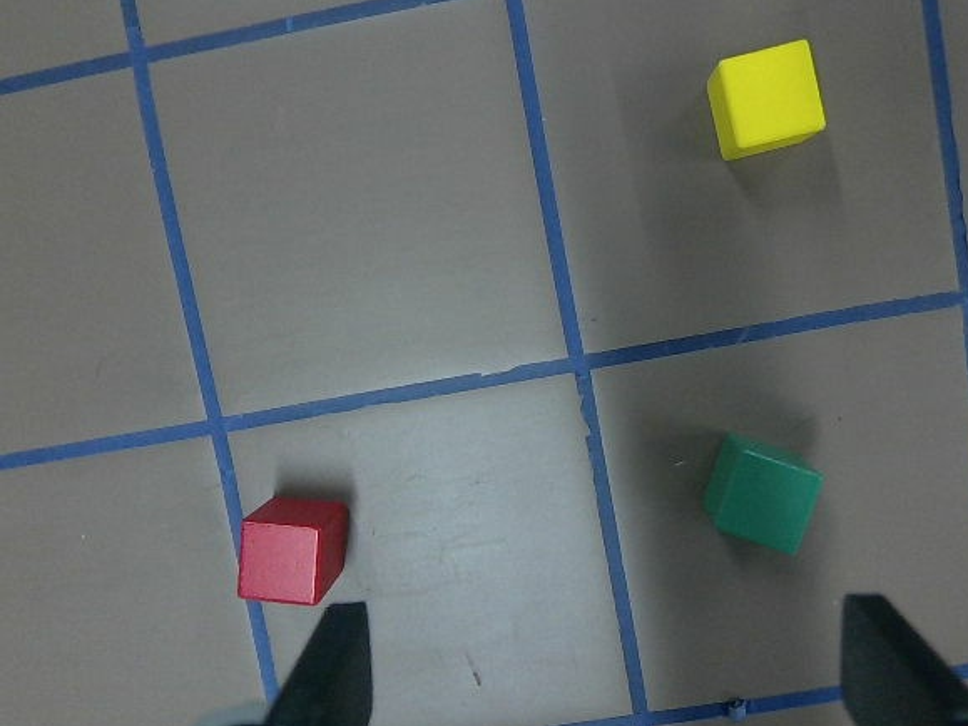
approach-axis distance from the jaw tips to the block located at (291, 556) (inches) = 11
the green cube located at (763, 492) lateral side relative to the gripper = right
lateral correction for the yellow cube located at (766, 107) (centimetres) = right by 11
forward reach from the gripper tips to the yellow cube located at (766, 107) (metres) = 0.28
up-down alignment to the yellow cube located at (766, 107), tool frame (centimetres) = up by 15
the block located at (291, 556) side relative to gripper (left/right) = left
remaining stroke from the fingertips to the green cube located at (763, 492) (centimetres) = 28
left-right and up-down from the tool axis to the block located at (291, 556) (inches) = left by 6, down by 4
